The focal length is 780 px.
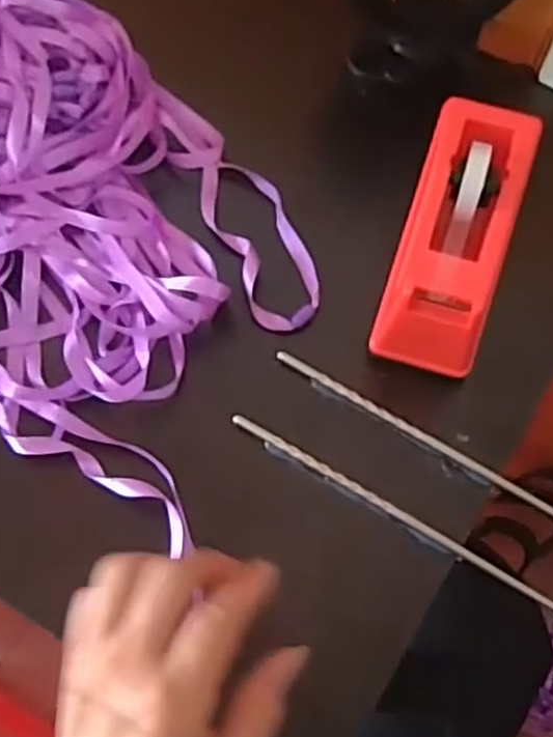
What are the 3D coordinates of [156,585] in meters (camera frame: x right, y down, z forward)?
(-0.050, 0.091, 0.312)

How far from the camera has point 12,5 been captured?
50.9 centimetres

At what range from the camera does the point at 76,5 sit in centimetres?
52.7

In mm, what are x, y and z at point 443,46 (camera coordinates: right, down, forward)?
(117, -223, 574)

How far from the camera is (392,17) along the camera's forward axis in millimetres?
559

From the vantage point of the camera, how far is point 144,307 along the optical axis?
468 mm

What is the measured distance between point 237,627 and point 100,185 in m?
0.320

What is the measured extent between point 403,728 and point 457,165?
35.2 centimetres

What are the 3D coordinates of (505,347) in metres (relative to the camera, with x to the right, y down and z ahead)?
(0.135, -0.010, 0.465)

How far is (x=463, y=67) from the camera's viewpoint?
1.927ft

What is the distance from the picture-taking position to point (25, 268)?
0.467m

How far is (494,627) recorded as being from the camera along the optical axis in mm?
534

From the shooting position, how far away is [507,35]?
0.598m

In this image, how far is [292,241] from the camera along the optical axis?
506 mm
